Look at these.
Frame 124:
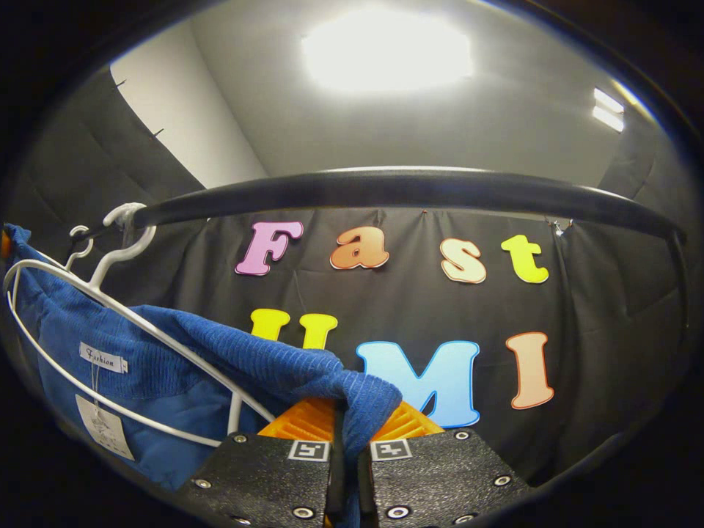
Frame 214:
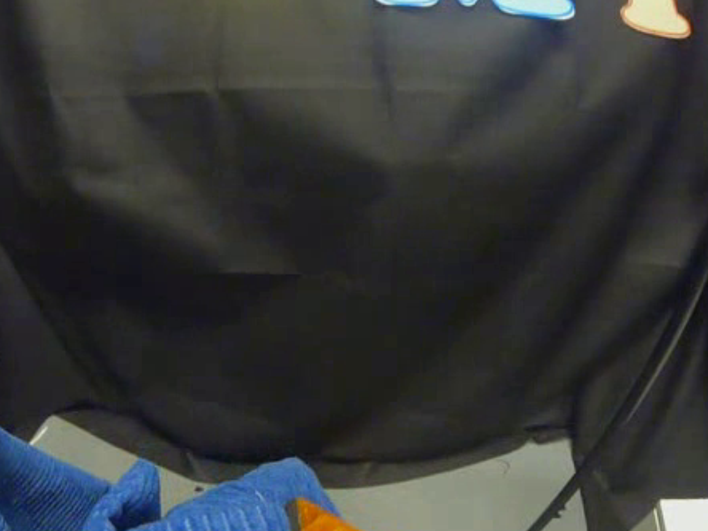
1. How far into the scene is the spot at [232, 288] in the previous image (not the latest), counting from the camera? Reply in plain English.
Roughly 801 mm from the viewpoint.
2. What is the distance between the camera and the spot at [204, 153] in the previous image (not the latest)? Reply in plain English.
I'd say 1329 mm.
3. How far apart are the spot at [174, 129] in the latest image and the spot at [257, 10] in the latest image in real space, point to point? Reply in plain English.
approx 276 mm
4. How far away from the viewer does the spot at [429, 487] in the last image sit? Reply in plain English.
It's 1101 mm away.
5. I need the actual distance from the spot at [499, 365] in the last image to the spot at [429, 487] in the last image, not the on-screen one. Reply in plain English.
They're about 370 mm apart.
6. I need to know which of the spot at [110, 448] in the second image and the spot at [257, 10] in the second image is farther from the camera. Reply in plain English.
The spot at [110, 448] in the second image lies farther out.
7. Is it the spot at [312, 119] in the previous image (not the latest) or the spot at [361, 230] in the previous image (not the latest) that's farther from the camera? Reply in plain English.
Farther: the spot at [312, 119] in the previous image (not the latest)
